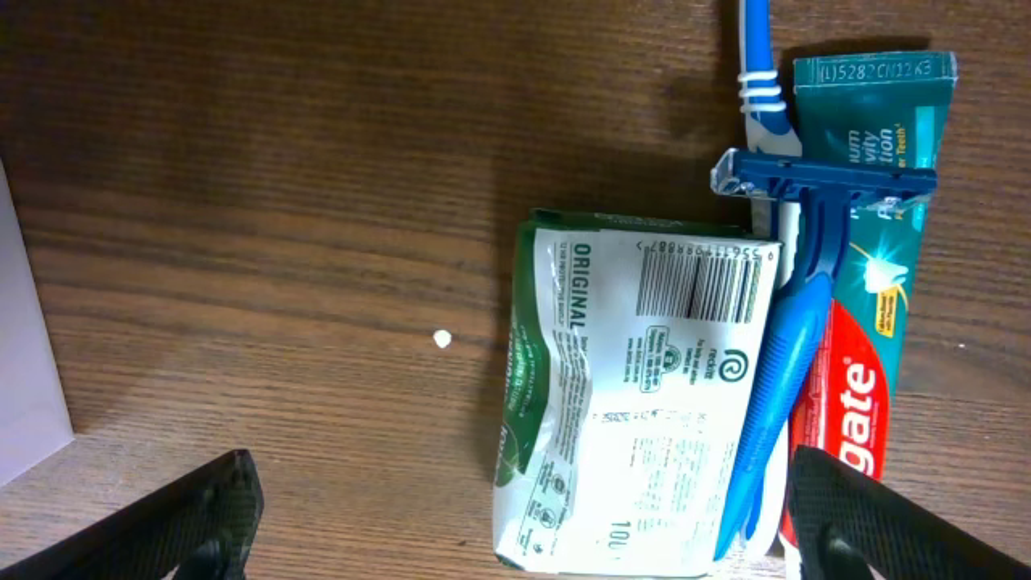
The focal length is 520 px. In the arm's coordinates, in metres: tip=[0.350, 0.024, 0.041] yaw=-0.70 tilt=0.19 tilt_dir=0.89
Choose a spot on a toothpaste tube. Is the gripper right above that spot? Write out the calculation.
Toothpaste tube: pixel (872, 97)
Where the gripper would land: (511, 396)
Error right in the picture ≈ 0.083 m
Error up in the picture ≈ 0.071 m
Picture right, in the arm's axes = (cos(yaw), sin(yaw)) = (cos(-0.70), sin(-0.70)) = (0.765, -0.644)
Picture up, in the arm's axes = (-sin(yaw), cos(yaw)) = (0.644, 0.765)
Move = error right · picture right + error up · picture up = 0.083 · (0.765, -0.644) + 0.071 · (0.644, 0.765) = (0.109, 0.001) m
New position = tip + move = (0.350, 0.024) + (0.109, 0.001) = (0.459, 0.025) m
Length of the move = √(0.109² + 0.001²) = 0.109 m
Lined up (within 0.02 m)? 0.109 ≥ 0.02, so no
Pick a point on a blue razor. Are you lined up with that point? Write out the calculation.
Blue razor: pixel (832, 187)
Where the gripper would land: (511, 396)
Error right in the picture ≈ 0.067 m
Error up in the picture ≈ 0.051 m
Picture right, in the arm's axes = (cos(yaw), sin(yaw)) = (cos(-0.70), sin(-0.70)) = (0.765, -0.644)
Picture up, in the arm's axes = (-sin(yaw), cos(yaw)) = (0.644, 0.765)
Move = error right · picture right + error up · picture up = 0.067 · (0.765, -0.644) + 0.051 · (0.644, 0.765) = (0.084, -0.004) m
New position = tip + move = (0.350, 0.024) + (0.084, -0.004) = (0.434, 0.020) m
Length of the move = √(0.084² + (-0.004)²) = 0.084 m
Lined up (within 0.02 m)? 0.084 ≥ 0.02, so no
